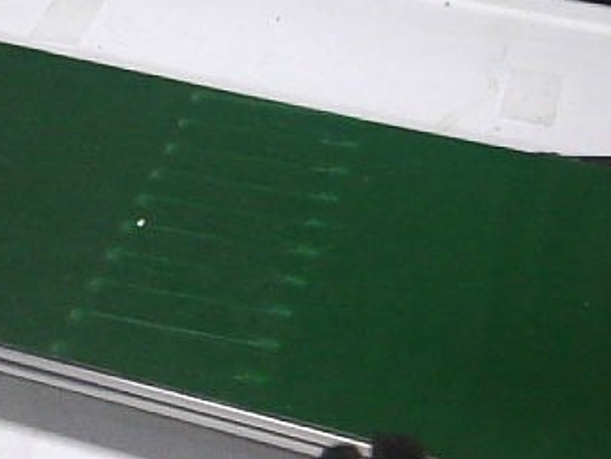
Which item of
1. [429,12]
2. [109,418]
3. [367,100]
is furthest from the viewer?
[429,12]

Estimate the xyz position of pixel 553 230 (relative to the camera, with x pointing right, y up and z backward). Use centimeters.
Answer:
(9.8, 0.0, -36.2)

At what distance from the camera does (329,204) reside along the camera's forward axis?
0.378 m

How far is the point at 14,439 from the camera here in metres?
0.401

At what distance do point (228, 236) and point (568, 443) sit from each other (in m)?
0.153

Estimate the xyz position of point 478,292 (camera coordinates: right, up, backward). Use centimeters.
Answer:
(6.6, -2.4, -34.8)

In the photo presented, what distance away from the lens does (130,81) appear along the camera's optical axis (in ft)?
1.403

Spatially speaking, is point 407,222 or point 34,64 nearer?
point 407,222

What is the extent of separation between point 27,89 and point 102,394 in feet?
0.522

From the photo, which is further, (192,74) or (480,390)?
(192,74)

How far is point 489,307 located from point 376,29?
0.838 feet

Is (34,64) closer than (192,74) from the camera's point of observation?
Yes

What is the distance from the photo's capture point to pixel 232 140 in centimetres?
40.2

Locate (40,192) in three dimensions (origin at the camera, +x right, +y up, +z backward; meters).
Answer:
(-0.109, 0.015, -0.392)

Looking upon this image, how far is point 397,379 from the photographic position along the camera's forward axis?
0.327 meters

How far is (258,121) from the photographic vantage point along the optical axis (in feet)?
1.339

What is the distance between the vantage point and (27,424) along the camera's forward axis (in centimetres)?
40.5

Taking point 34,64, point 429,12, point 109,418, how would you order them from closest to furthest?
point 109,418
point 34,64
point 429,12

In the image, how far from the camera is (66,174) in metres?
0.398

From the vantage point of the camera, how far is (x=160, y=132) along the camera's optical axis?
408 millimetres

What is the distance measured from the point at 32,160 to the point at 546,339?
226mm

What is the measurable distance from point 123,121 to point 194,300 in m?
0.102

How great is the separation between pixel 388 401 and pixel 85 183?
161mm
